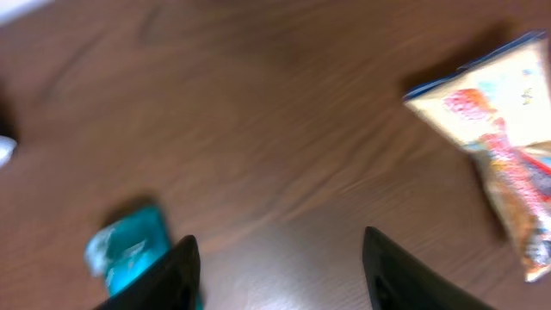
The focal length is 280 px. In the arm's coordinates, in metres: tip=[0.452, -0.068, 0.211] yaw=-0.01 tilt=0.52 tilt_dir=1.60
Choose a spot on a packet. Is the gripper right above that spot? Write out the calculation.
Packet: at (485, 106)
Spot straight below the gripper: (277, 203)
Offset right in the picture ≈ 0.216 m
Offset up in the picture ≈ 0.105 m
Picture right, in the arm's axes = (cos(yaw), sin(yaw)) = (cos(-0.01), sin(-0.01)) = (1.000, -0.010)
Picture up, in the arm's axes = (-sin(yaw), cos(yaw)) = (0.010, 1.000)
Move = offset right × picture right + offset up × picture up = 0.216 × (1.000, -0.010) + 0.105 × (0.010, 1.000) = (0.217, 0.103) m
New position = tip + move = (0.452, -0.068) + (0.217, 0.103) = (0.669, 0.035) m
Distance to move = √(0.217² + 0.103²) = 0.240 m
Lined up (within 0.02 m)? 0.240 ≥ 0.02, so no
